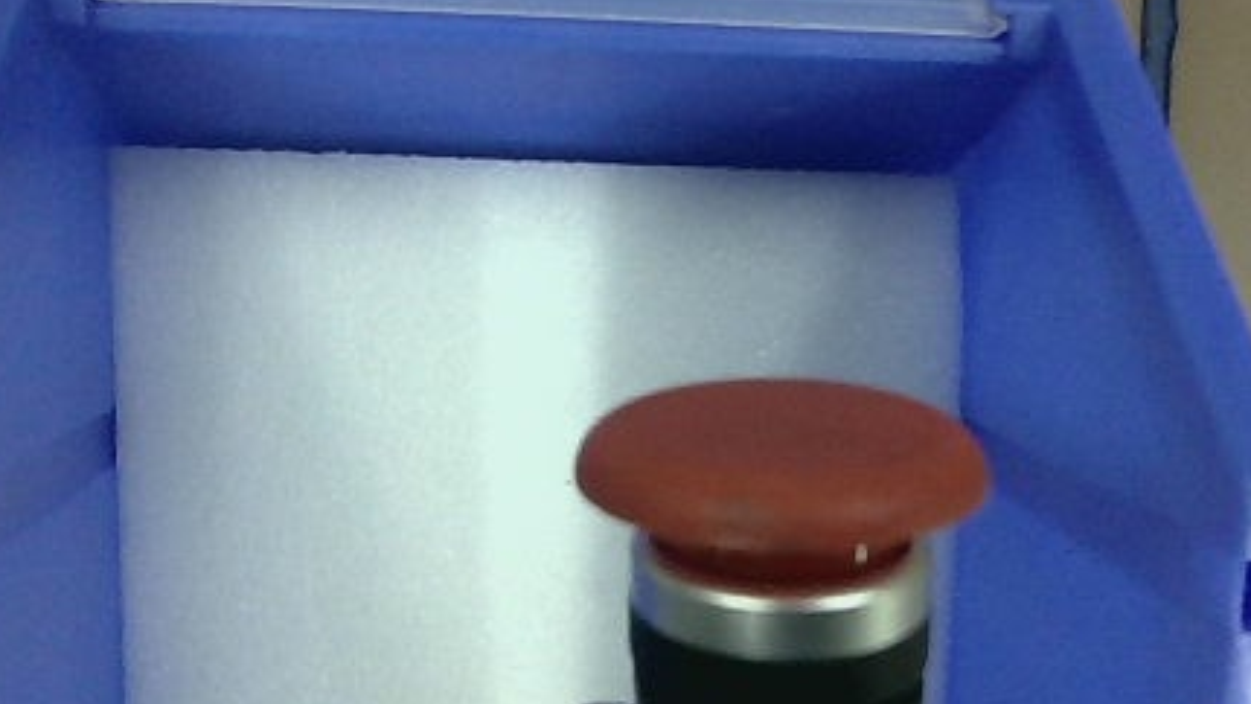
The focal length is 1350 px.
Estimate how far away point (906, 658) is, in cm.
14.0
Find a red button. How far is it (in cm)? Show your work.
Location: (778, 481)
Edge pixels: (580, 482), (990, 482)
Apparent size = 990 - 580 = 410 px
Real size: about 4.3 cm
Depth = focal length * real size / apparent size = 1350 * 4.3 / 410 = 14.2 cm
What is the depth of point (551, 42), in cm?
23.7
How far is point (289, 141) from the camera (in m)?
0.266
